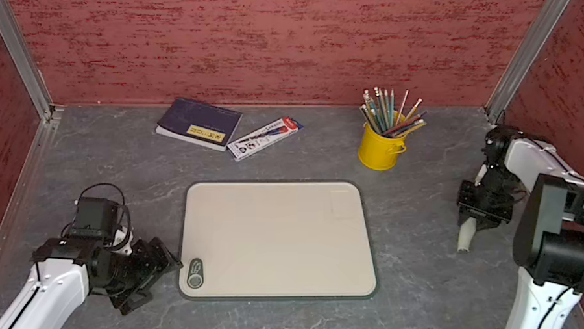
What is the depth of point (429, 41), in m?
1.111
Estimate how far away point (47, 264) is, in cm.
58.2
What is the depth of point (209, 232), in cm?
99.2
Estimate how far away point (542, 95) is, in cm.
108.3
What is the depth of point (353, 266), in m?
0.941
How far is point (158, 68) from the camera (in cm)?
117.3
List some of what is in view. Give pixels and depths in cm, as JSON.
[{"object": "dark purple book", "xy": [193, 123], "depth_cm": 118.2}]
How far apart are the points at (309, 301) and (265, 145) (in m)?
0.394
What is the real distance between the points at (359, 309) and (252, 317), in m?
0.206
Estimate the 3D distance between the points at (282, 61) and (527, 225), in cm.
68.4
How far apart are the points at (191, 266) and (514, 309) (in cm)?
56.3
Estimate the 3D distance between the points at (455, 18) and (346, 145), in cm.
37.6
